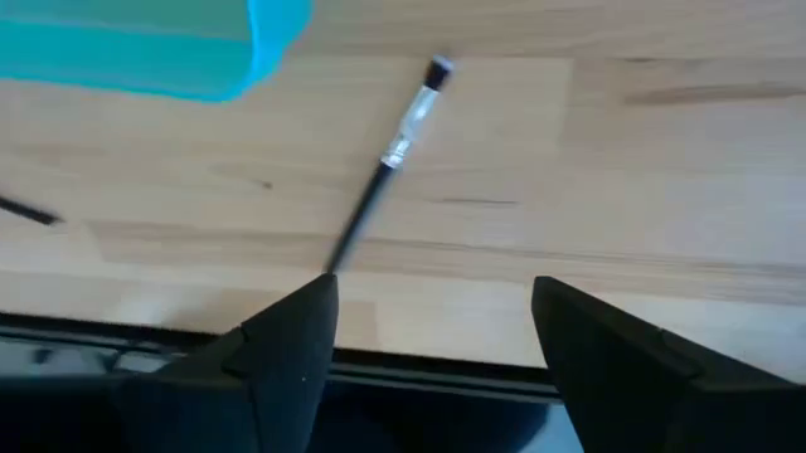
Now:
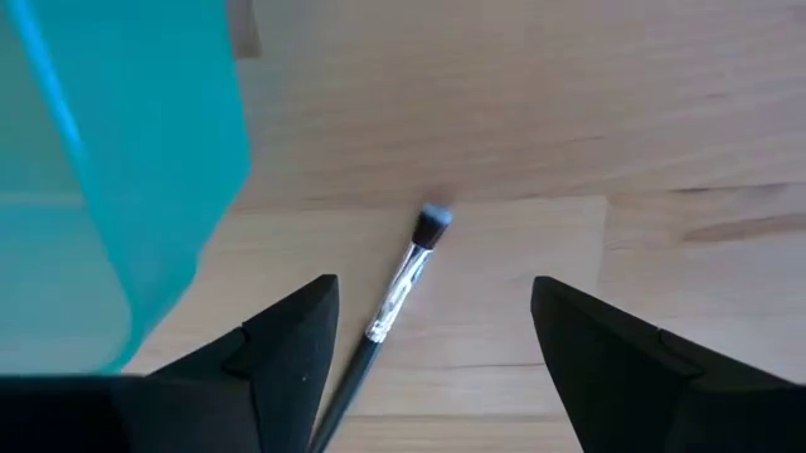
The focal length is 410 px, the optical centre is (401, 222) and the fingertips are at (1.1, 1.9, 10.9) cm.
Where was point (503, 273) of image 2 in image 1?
[491, 119]
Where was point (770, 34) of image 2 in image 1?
out of view
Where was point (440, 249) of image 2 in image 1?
[445, 92]
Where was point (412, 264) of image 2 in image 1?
[421, 104]
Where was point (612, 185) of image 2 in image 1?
[581, 50]
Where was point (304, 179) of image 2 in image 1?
[348, 28]
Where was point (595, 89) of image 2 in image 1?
out of view
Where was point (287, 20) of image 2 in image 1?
out of view
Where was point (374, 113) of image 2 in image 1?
out of view
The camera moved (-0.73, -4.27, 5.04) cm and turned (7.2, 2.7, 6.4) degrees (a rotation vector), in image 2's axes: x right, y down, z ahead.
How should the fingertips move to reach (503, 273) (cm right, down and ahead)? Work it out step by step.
Match in image 1: (491, 119)
Lens distortion: small
Without the rotation = (491, 119) rotated by (-7.2, -2.7, -6.4) degrees = (460, 165)
Parallax in y = 165 − 273 = -108 px
Pixels from centre = 165 − 222 = -57 px
Depth = (focal length × move down − pixels from centre × move ahead) / parallax = (410 × (-4.27) − (-57) × 5.04) / (-108) = (-1750.7 − (-287.28)) / (-108) = -1463.42 / (-108) = 13.6 cm
Right of the camera = (x − centre x) × depth / focal length = (503 − 401) × 13.6 / 410 = 3.4 cm
Down from the camera = (y − centre y) × depth / focal length = (273 − 222) × 13.6 / 410 = 1.7 cm
From the fingertips = (right, down, depth) − fingertips = (3.4, 1.7, 13.6) − (1.1, 1.9, 10.9) = (2.3, -0.2, 2.7) cm
Is that point where the fingertips would close? no
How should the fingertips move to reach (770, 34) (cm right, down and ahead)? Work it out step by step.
Match in image 1: out of view, so can't triangulate
Depth by eye ≈ 10.1 cm
Right of the camera = (x − centre x) × depth / focal length = (770 − 401) × 10.1 / 410 = 9.1 cm
Down from the camera = (y − centre y) × depth / focal length = (34 − 222) × 10.1 / 410 = -4.6 cm
From the fingertips = (right, down, depth) − fingertips = (9.1, -4.6, 10.1) − (1.1, 1.9, 10.9) = (8.0, -6.5, -0.8) cm
Is that point where the fingertips would close? no
